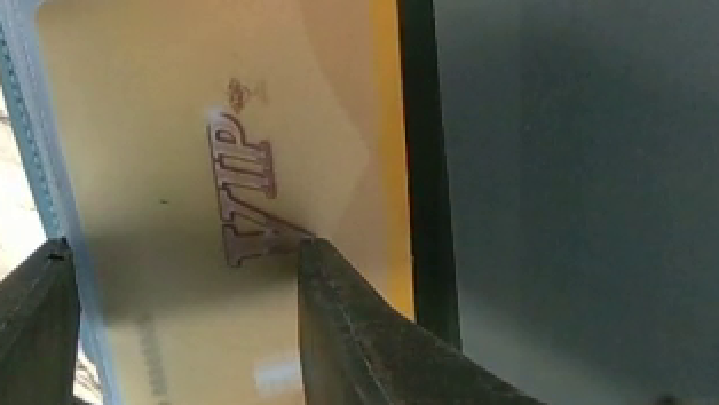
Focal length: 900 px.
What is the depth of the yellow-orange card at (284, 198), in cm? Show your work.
Physical size ≈ 5.4 cm
Opposite edges: (79, 235), (406, 177)
Size in pixels = √((406 − 79)² + (235 − 177)²) = 332 px
Depth = focal length × physical size / size in pixels = 900 × 5.4 / 332 = 14.6 cm
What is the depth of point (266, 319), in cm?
15.4
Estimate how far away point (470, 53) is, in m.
0.132
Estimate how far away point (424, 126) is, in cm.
14.4
